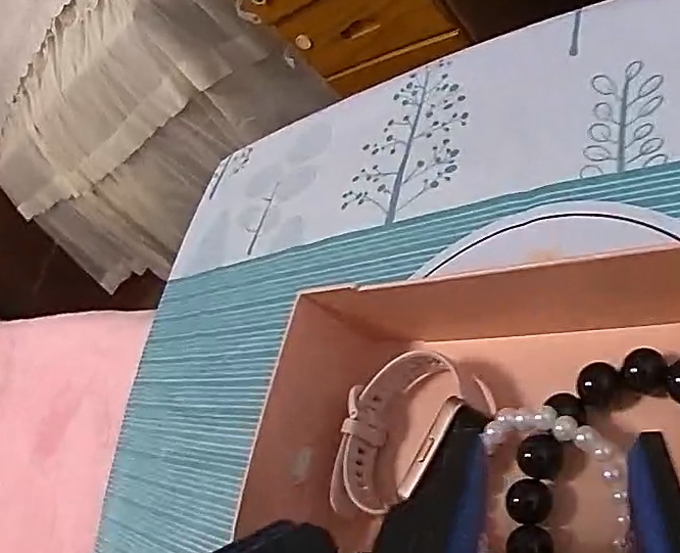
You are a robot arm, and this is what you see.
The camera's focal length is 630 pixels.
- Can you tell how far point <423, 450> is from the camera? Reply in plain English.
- The estimated depth of point <423, 450> from the camera is 23.2 centimeters.
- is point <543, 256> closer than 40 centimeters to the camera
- Yes.
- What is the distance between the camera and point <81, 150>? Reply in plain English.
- From where the picture was taken, point <81, 150> is about 154.6 centimeters away.
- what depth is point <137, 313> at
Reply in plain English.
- The z-distance from the camera to point <137, 313> is 89.0 centimeters.
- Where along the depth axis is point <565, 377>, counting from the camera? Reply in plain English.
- From the lens, point <565, 377> is about 20.6 centimeters away.
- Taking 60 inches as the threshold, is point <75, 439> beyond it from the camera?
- No.
